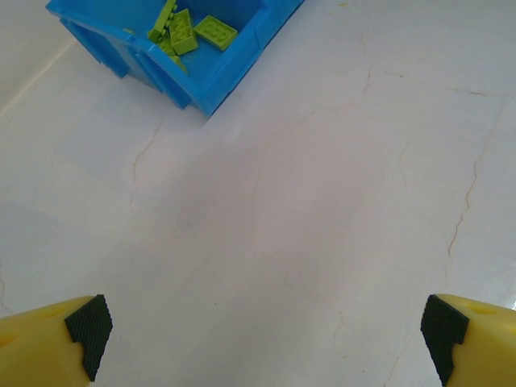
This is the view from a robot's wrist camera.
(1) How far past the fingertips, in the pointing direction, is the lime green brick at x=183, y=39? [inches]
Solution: approximately 16.2 in
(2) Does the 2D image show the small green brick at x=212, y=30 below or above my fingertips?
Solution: above
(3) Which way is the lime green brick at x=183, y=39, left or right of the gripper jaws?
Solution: left
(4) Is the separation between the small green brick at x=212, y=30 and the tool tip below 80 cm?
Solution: yes
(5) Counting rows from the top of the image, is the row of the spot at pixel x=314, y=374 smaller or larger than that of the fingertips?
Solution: larger
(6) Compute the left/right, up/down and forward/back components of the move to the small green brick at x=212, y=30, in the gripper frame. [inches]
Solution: left: 2.7 in; up: 3.4 in; forward: 16.6 in
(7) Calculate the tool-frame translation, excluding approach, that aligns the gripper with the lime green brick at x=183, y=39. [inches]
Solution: left: 4.2 in; up: 2.9 in
